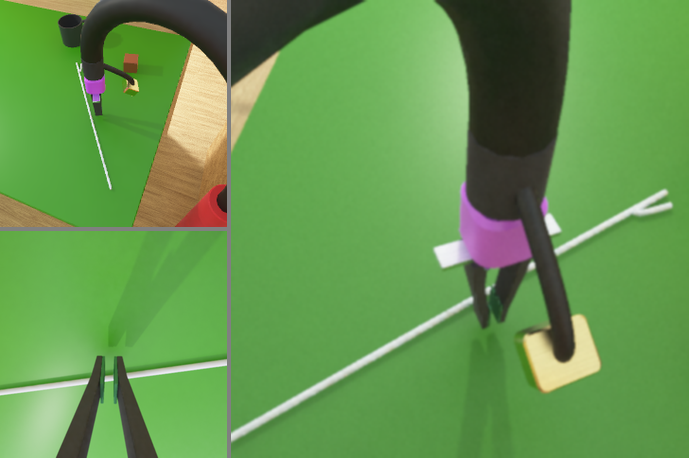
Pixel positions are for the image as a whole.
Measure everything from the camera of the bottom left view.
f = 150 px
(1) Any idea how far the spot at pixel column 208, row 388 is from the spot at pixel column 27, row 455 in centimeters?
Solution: About 32.5cm, straight-line.
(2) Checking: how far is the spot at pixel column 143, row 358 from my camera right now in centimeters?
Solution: The camera is 14.3cm from the spot at pixel column 143, row 358.
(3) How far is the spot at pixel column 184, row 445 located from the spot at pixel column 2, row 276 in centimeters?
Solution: Somewhere around 33.0cm.
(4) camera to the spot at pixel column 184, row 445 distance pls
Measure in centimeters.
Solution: Looks like 25.0cm.
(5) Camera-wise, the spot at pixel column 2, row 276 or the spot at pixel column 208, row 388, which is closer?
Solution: The spot at pixel column 2, row 276 is nearer.
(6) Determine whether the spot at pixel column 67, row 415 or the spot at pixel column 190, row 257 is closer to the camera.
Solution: The spot at pixel column 190, row 257.
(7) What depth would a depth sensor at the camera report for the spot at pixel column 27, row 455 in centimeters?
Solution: 26.6cm, roughly.
